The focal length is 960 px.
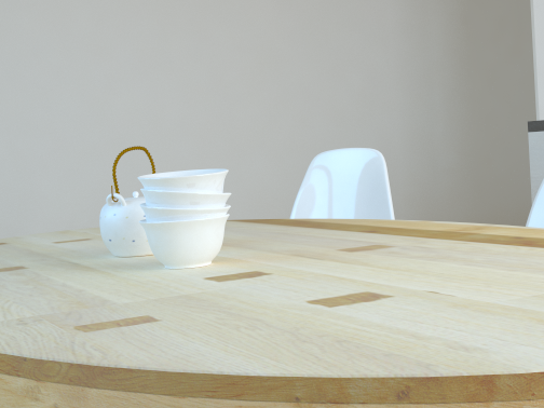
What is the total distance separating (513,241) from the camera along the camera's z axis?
5.33ft

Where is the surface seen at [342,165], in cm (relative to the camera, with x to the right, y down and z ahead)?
(22, -12, 299)

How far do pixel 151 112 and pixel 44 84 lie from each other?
1.90ft

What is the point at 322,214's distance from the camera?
3006mm

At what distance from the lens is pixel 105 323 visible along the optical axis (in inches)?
43.7

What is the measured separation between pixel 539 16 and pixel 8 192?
2.78 meters

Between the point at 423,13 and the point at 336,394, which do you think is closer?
the point at 336,394

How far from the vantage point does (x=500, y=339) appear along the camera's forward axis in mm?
855

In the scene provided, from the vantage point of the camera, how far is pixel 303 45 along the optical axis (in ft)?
18.3

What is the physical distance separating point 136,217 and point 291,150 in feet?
12.4

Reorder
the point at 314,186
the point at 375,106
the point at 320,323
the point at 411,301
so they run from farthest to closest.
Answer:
the point at 375,106, the point at 314,186, the point at 411,301, the point at 320,323

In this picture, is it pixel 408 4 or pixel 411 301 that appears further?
pixel 408 4

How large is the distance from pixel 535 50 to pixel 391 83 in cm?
136

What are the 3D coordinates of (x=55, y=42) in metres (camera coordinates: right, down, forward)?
(-1.10, -0.82, 4.96)

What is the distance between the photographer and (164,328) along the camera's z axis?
1.05 m

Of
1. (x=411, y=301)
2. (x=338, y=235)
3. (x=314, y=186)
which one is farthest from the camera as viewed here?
(x=314, y=186)

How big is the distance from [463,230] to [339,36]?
3959 millimetres

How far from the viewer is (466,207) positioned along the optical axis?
6129 mm

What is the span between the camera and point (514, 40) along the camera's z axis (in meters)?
6.27

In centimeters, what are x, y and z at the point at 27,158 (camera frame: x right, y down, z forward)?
(-124, -23, 492)

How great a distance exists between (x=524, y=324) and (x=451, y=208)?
5246 millimetres

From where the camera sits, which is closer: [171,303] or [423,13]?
[171,303]

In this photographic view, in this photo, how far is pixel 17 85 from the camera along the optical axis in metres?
4.89
